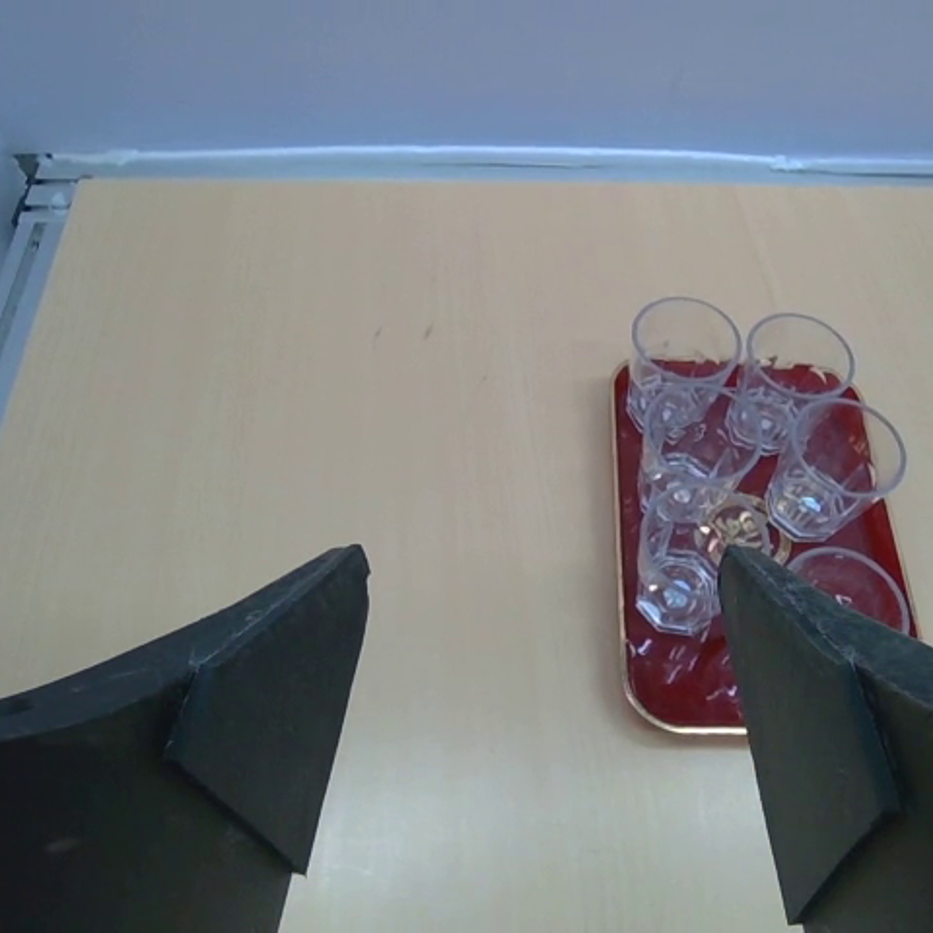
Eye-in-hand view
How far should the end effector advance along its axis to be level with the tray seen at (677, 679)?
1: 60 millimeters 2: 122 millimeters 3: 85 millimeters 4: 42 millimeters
3: 85 millimeters
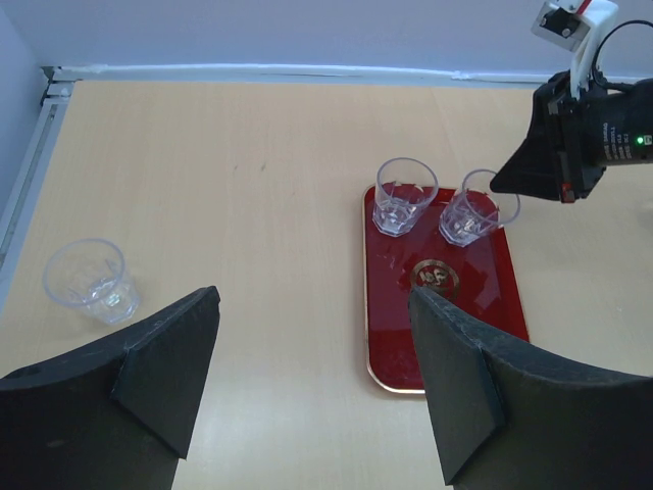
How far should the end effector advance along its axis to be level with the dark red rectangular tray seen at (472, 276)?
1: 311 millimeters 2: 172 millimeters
2: 172 millimeters
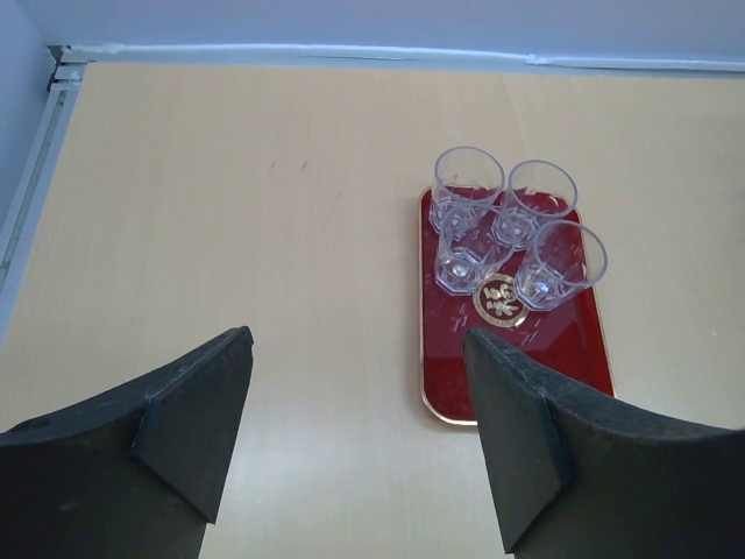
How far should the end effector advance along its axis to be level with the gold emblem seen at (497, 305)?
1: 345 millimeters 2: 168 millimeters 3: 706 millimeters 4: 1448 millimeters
2: 168 millimeters
